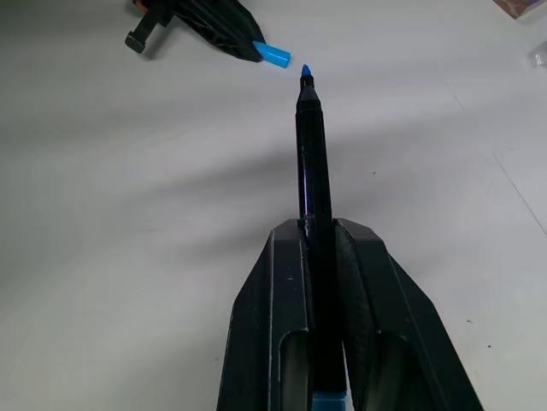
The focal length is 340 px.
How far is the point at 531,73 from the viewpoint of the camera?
373 millimetres

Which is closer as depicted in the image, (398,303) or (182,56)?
(398,303)

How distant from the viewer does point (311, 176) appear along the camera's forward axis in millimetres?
101

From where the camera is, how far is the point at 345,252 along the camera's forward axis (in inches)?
3.11

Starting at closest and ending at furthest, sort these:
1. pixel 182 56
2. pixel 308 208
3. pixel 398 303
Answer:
pixel 398 303
pixel 308 208
pixel 182 56

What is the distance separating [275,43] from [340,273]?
26.9 centimetres

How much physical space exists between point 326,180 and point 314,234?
0.060 ft

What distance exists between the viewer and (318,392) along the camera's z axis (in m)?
0.077

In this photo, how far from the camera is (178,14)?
0.263 metres

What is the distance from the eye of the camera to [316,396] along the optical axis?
7.7 cm

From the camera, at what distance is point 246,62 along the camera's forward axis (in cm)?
28.1

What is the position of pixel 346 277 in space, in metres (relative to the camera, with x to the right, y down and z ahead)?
(0.018, 0.016, 0.077)

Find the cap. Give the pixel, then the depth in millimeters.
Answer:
(272, 53), 276 millimeters

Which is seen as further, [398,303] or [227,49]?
[227,49]

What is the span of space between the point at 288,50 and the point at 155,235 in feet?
0.655

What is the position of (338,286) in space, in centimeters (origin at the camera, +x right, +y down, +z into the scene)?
(1.7, 2.0, 8.4)

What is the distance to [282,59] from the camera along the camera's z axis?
278mm

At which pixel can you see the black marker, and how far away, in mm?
(312,150), 105 mm

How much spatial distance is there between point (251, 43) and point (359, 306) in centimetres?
25.6
